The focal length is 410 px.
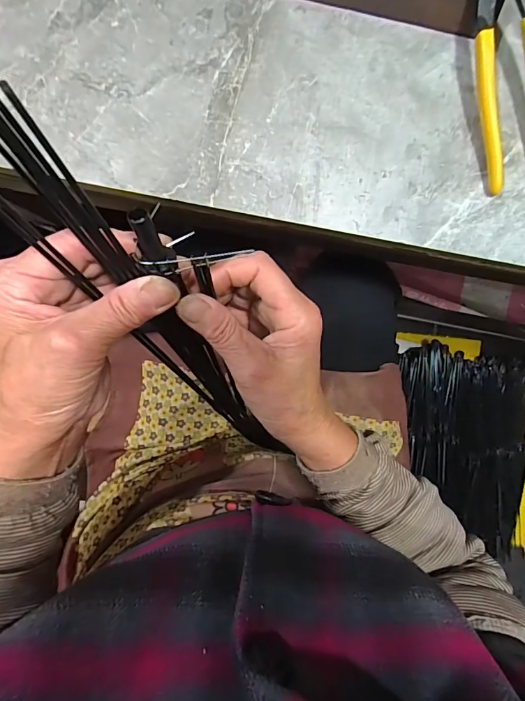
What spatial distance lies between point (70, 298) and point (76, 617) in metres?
0.161

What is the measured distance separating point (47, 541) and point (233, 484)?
166 millimetres

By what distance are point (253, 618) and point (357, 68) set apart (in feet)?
1.207

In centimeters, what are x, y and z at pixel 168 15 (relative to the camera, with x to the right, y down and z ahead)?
(-6.5, -23.8, 31.4)

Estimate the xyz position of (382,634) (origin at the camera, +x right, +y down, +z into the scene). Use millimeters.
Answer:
(61, 145, 198)

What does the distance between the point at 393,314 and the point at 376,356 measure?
0.060m

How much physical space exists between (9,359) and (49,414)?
0.033 metres

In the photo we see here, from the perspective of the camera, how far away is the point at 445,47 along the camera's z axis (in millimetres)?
310

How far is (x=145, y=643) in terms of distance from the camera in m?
0.191

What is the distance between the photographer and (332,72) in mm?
311

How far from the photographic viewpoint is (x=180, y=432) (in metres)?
0.474

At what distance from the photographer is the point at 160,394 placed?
0.478 m

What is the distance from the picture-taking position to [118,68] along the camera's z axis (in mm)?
315

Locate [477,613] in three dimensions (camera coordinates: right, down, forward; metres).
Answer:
(0.149, 0.183, 0.265)

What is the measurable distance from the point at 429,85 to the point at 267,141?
0.130m

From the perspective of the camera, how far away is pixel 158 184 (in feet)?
1.039

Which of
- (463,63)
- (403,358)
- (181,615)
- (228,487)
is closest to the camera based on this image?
(181,615)

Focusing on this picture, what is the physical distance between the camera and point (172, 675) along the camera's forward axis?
0.184 metres

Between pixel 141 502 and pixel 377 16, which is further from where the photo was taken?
pixel 141 502

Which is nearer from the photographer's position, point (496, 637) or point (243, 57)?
point (496, 637)

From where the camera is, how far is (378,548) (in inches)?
9.24

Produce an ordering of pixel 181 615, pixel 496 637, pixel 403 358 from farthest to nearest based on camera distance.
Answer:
pixel 403 358 > pixel 496 637 > pixel 181 615

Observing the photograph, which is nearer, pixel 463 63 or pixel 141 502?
pixel 463 63
